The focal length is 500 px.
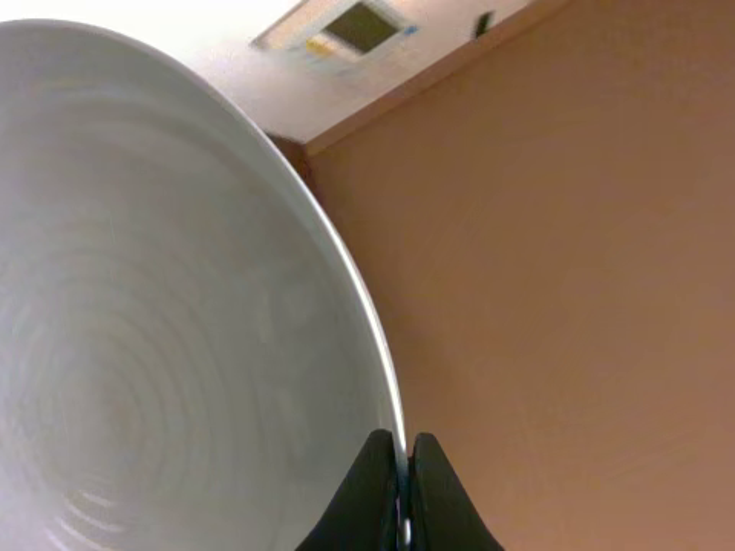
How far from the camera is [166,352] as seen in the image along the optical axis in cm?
12.4

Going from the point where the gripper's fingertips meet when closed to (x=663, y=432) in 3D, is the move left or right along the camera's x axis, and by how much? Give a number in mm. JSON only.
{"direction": "right", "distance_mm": 311}

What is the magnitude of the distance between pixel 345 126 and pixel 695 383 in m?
0.562

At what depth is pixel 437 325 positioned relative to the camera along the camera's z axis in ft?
2.139

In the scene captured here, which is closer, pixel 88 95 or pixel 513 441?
pixel 88 95

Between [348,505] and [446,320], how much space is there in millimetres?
590

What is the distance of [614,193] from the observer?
1.812 ft

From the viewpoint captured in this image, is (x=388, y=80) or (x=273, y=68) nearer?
(x=273, y=68)

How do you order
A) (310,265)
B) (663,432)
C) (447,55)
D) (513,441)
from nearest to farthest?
(310,265) < (663,432) < (513,441) < (447,55)

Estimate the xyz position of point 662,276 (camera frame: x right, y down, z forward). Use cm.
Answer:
(32.3, 0.1, 52.1)

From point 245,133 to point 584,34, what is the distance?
617 millimetres

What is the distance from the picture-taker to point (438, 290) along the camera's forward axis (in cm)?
65.4

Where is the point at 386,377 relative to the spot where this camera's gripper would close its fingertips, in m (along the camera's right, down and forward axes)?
(-0.002, -0.012, 0.015)

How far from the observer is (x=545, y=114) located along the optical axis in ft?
1.970

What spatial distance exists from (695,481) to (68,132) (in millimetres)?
607

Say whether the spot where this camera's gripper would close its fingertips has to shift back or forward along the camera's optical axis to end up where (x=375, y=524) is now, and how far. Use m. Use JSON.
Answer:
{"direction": "back", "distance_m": 0.034}

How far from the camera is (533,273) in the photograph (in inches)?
23.32

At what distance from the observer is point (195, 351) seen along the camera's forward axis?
0.404 ft

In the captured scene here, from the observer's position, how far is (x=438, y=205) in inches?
26.16

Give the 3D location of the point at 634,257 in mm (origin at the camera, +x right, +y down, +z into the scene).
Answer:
(300, -20, 536)

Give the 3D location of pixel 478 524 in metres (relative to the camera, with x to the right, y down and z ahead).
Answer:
(0.014, 0.031, 0.060)

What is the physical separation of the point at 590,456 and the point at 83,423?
55.3 cm

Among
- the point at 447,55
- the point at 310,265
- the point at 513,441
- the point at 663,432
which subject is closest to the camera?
the point at 310,265

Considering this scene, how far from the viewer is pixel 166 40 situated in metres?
0.473

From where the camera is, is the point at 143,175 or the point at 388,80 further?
the point at 388,80

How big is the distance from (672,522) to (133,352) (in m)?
0.584

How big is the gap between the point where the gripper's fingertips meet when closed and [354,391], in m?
0.022
